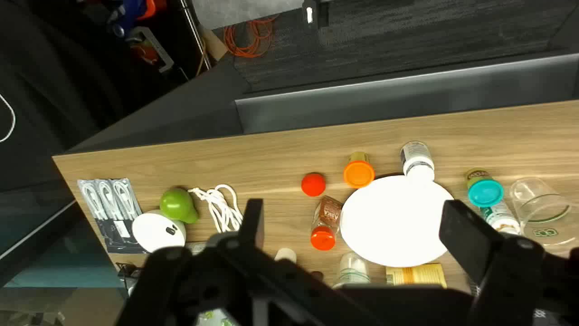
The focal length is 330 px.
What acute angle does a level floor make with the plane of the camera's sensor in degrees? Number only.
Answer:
31
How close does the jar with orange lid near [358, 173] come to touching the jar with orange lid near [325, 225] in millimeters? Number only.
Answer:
69
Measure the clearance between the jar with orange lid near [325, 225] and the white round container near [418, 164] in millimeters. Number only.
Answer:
146
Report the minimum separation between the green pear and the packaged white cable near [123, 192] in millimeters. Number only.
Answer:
110
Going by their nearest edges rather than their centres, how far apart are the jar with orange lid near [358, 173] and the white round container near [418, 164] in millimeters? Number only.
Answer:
46
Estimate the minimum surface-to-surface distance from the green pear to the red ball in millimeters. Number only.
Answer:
252
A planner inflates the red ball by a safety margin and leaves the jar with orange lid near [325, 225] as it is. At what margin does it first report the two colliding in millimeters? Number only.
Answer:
27
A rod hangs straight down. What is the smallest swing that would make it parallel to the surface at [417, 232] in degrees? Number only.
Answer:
89
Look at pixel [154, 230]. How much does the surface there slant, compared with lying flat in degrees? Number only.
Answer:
3
